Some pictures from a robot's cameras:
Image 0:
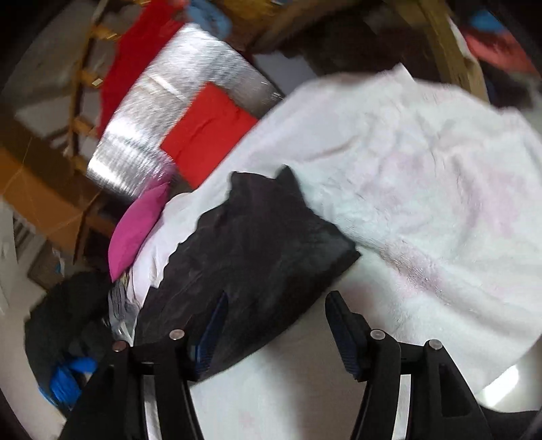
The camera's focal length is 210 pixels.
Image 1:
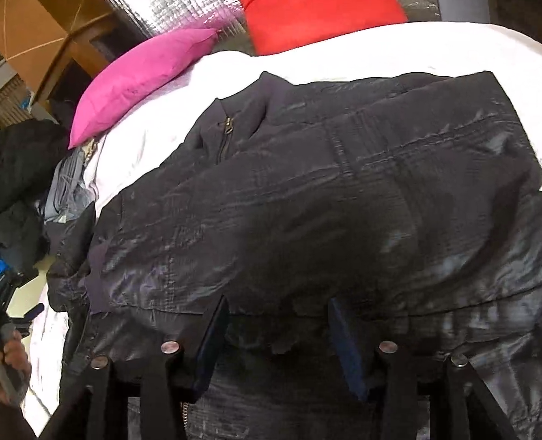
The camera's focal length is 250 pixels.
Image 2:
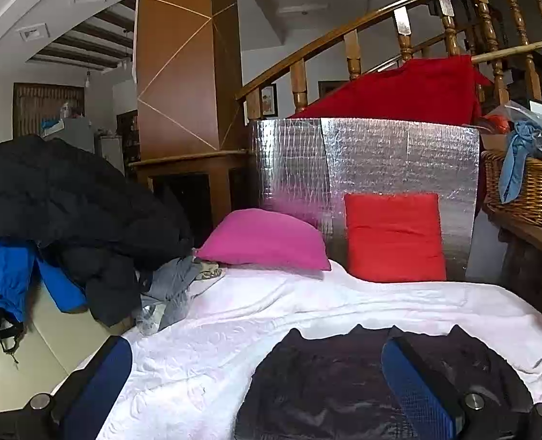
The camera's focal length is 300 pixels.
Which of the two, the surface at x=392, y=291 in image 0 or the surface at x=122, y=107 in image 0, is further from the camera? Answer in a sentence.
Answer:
Ranking the surface at x=392, y=291 in image 0 and the surface at x=122, y=107 in image 0 by depth, the farther comes out as the surface at x=122, y=107 in image 0.
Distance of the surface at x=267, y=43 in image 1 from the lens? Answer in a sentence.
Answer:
From the look of it, the surface at x=267, y=43 in image 1 is 48.9 cm from the camera.
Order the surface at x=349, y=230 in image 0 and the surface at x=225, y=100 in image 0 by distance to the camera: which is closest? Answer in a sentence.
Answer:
Between the surface at x=225, y=100 in image 0 and the surface at x=349, y=230 in image 0, the nearer to the camera turns out to be the surface at x=349, y=230 in image 0.
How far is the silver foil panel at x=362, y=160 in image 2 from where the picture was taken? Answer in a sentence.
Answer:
Along the camera's viewing axis, the silver foil panel at x=362, y=160 in image 2 is 117.3 cm out.
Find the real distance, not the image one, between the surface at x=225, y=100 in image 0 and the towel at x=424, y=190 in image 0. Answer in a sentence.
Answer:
In the real scene, the surface at x=225, y=100 in image 0 and the towel at x=424, y=190 in image 0 are separated by 86.3 cm, point to point.
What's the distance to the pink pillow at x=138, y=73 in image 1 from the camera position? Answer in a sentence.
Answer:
The pink pillow at x=138, y=73 in image 1 lies at roughly 37.7 cm from the camera.
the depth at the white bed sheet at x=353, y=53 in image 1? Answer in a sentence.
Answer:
From the look of it, the white bed sheet at x=353, y=53 in image 1 is 31.0 cm from the camera.
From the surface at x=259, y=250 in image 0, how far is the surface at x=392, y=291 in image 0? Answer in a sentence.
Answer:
The 3D distance between the surface at x=259, y=250 in image 0 and the surface at x=392, y=291 in image 0 comes to 12.8 cm.
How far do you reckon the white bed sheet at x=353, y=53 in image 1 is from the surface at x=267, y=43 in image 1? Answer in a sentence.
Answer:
The straight-line distance between the white bed sheet at x=353, y=53 in image 1 and the surface at x=267, y=43 in image 1 is 27.7 cm.
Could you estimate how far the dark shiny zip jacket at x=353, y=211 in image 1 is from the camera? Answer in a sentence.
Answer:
Along the camera's viewing axis, the dark shiny zip jacket at x=353, y=211 in image 1 is 13.9 cm out.
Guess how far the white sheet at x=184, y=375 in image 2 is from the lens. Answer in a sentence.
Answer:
The white sheet at x=184, y=375 in image 2 lies at roughly 53.4 cm from the camera.
